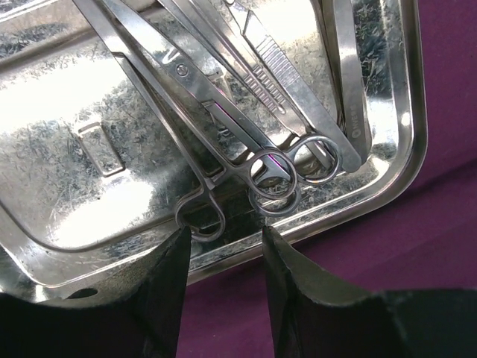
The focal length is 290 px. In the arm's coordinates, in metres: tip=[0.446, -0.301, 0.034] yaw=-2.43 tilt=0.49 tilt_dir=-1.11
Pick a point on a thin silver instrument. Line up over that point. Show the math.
Thin silver instrument: pixel (254, 31)
Spot straight below the gripper: (225, 219)
Error right in the picture: about 0.013 m
Error up in the picture: about 0.092 m
Picture right, in the arm's axes = (cos(yaw), sin(yaw)) = (cos(-2.43), sin(-2.43)) = (-0.757, -0.653)
Picture up, in the arm's axes = (-sin(yaw), cos(yaw)) = (0.653, -0.757)
Move = error right * picture right + error up * picture up = 0.013 * (-0.757, -0.653) + 0.092 * (0.653, -0.757) = (0.050, -0.078) m
Goal = tip + move = (0.446, -0.301) + (0.050, -0.078) = (0.496, -0.379) m
Distance to move = sqrt(0.050^2 + (-0.078)^2) = 0.093 m
Lined up before the move (within 0.02 m)? 0.093 >= 0.02, so no
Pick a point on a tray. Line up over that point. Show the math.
Tray: pixel (95, 177)
Spot straight below the gripper: (225, 219)
Error right in the picture: about -0.062 m
Error up in the picture: about 0.027 m
Picture right, in the arm's axes = (cos(yaw), sin(yaw)) = (cos(-2.43), sin(-2.43)) = (-0.757, -0.653)
Picture up, in the arm's axes = (-sin(yaw), cos(yaw)) = (0.653, -0.757)
Move = error right * picture right + error up * picture up = -0.062 * (-0.757, -0.653) + 0.027 * (0.653, -0.757) = (0.065, 0.020) m
Goal = tip + move = (0.446, -0.301) + (0.065, 0.020) = (0.511, -0.281) m
Distance to move = sqrt(0.065^2 + 0.020^2) = 0.068 m
Lined up before the move (within 0.02 m)? 0.068 >= 0.02, so no
